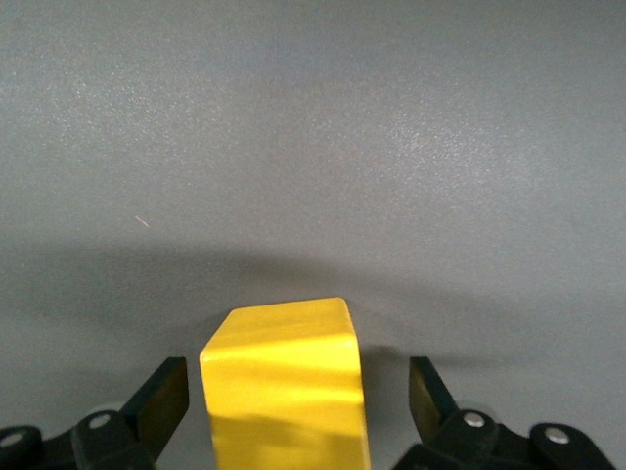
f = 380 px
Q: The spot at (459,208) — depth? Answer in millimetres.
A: 165mm.
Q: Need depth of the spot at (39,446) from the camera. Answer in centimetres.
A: 10.0cm.
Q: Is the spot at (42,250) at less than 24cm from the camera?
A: Yes.
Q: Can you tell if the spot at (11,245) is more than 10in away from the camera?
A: No.
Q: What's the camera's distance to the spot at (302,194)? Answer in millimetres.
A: 163mm.
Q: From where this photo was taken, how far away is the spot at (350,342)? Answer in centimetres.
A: 11.7cm.
